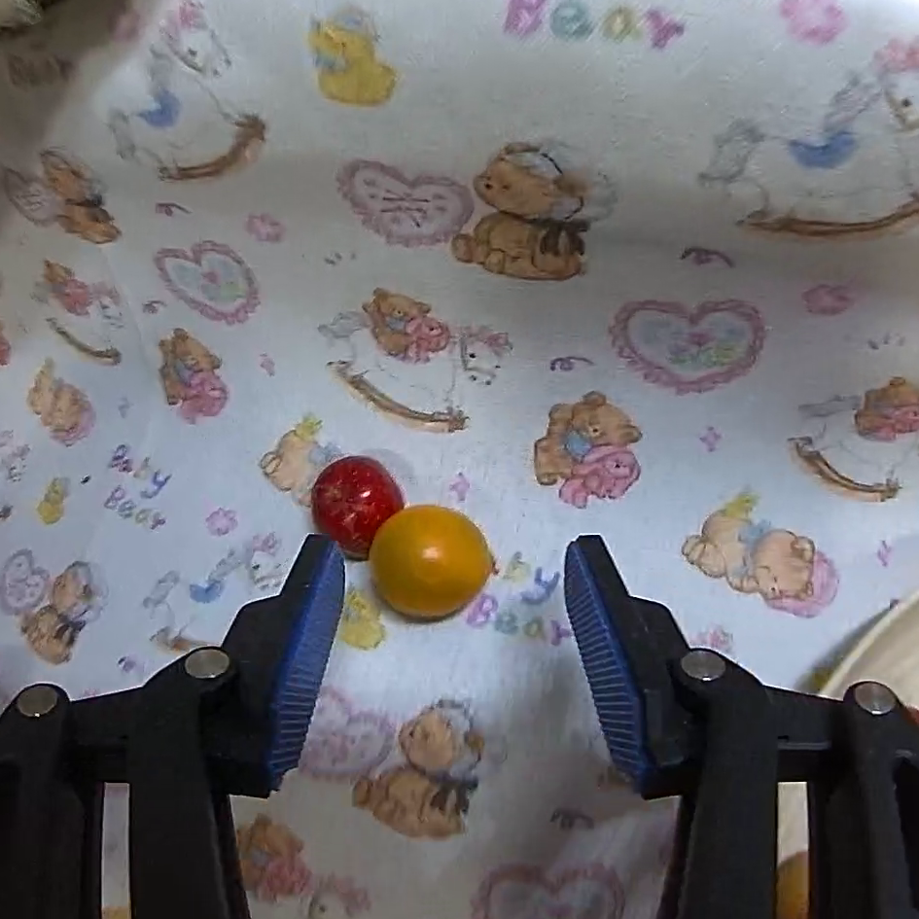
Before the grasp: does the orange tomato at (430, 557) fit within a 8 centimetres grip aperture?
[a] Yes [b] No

[a] Yes

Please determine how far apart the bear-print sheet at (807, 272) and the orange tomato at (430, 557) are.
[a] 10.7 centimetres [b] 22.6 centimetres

[a] 10.7 centimetres

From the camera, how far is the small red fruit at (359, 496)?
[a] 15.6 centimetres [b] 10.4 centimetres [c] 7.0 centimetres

[a] 15.6 centimetres

